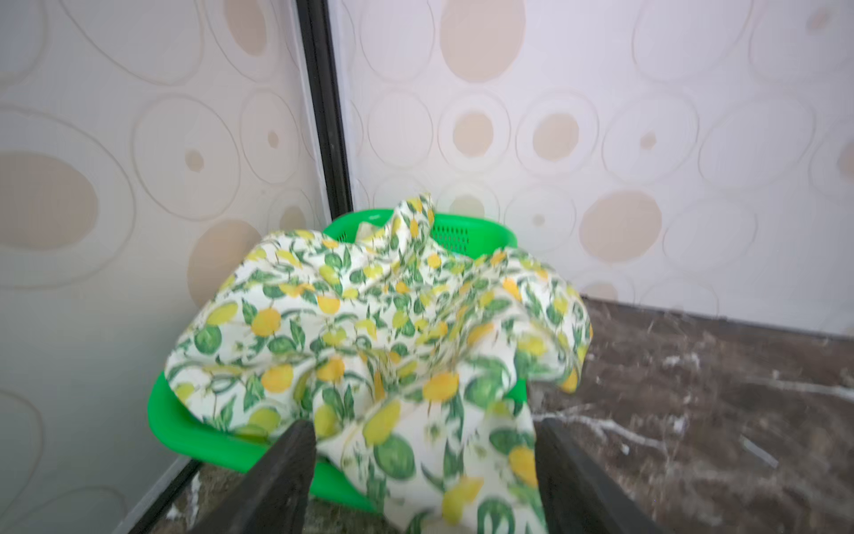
Along the tool's pointing axis, how far past the tip is the cloth @ x=384, y=336, in centimetres? Roughly is fine. Leave out the unit.
Answer: 20
How far ahead along the tool axis is the green basket @ x=469, y=236 from the TCP, in centimetres? Roughly is fine. Leave out the unit.
Answer: 36
Lateral shift needed to align the end effector with the cloth @ x=384, y=336, in centimetres? Roughly is fine. Leave out the unit. Positive means left.
Answer: +4
